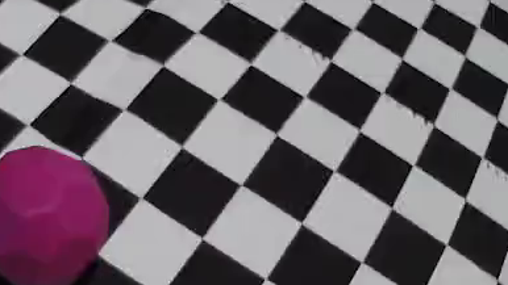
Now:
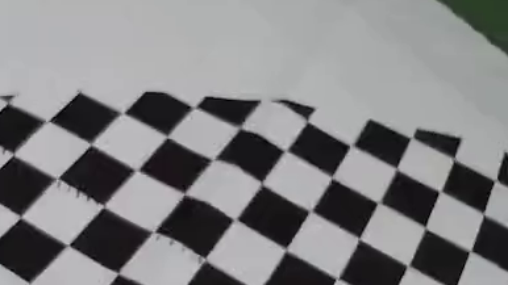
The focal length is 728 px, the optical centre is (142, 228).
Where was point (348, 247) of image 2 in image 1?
[361, 6]
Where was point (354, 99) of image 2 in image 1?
out of view
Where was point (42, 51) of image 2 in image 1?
out of view
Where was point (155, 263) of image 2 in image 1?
[180, 3]
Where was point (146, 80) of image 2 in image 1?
out of view
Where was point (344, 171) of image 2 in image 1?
out of view
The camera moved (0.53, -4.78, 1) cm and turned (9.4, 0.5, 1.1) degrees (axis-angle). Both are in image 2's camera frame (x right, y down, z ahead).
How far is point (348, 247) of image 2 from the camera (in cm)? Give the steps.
Match in image 1: (361, 6)
Lens distortion: too large to triangulate
Estimated depth ≈ 23.9 cm
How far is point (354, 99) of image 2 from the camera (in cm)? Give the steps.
Match in image 1: out of view, so can't triangulate
Estimated depth ≈ 28.4 cm
